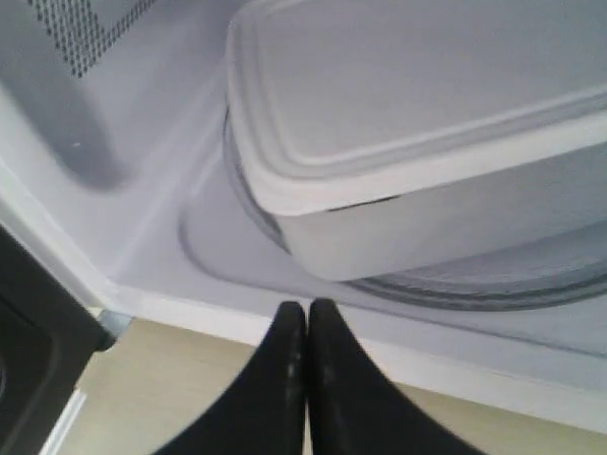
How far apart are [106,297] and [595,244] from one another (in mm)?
214

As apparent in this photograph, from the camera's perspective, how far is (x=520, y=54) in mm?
166

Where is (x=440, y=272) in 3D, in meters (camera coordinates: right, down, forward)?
(0.058, 0.019, 0.215)

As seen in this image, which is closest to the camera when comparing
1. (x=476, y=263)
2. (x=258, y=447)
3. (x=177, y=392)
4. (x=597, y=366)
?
(x=258, y=447)

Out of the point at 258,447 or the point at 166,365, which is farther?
the point at 166,365

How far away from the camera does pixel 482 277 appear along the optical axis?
20.9 centimetres

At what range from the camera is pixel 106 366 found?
0.276 meters

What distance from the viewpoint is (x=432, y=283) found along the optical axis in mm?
212

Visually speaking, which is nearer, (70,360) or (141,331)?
(70,360)

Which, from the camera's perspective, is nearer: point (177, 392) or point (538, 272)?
point (538, 272)

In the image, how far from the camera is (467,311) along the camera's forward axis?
7.92 inches

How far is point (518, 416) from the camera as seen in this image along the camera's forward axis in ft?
0.706

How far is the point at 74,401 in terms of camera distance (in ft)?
0.868

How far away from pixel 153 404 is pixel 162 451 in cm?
21.1

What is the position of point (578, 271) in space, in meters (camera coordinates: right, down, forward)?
(0.109, 0.017, 0.201)

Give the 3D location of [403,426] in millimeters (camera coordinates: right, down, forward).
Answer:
(13, 27, 70)

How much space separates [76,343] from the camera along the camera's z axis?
0.241 m

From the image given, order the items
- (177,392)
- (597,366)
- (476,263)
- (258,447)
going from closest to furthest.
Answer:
(258,447), (597,366), (476,263), (177,392)

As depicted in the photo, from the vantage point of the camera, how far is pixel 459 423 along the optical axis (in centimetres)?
21.8

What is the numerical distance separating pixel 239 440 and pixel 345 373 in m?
0.024

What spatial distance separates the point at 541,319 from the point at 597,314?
2.0 centimetres

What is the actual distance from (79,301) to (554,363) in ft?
0.658

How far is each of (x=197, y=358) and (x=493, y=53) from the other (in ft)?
0.656
